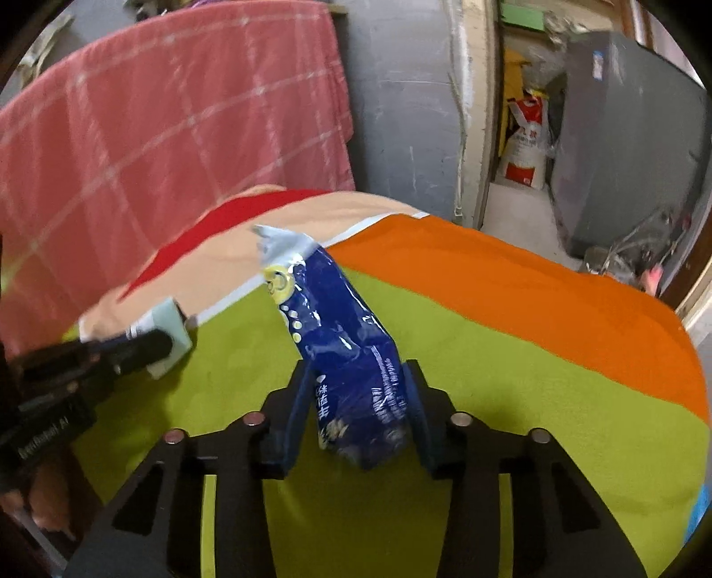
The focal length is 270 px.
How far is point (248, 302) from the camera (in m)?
0.154
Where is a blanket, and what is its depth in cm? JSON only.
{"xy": [489, 355], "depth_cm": 11.4}
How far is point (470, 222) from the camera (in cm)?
55.3
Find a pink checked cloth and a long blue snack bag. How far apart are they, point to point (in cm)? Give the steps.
Pink checked cloth: pixel (156, 125), depth ≈ 17.1 cm
Long blue snack bag: pixel (348, 351), depth ≈ 11.6 cm
Difference in the image plane ≈ 26.6 cm
Depth difference = 17.1 - 11.6 = 5.5 cm
Straight-line distance = sqrt(difference in the image plane^2 + depth difference^2) = sqrt(26.6^2 + 5.5^2) = 27.2 cm
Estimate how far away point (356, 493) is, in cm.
8.8
